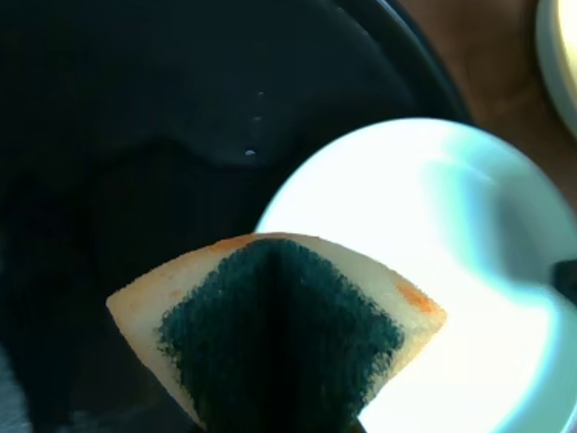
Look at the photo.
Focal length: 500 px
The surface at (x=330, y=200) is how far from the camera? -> 25.3 centimetres
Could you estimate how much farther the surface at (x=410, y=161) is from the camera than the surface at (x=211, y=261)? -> 18.9 centimetres
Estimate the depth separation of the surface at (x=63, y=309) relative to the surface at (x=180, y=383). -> 12.9 centimetres
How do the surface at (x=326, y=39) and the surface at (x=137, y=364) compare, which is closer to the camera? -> the surface at (x=137, y=364)
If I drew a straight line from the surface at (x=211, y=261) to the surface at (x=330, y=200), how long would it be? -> 17.8 centimetres
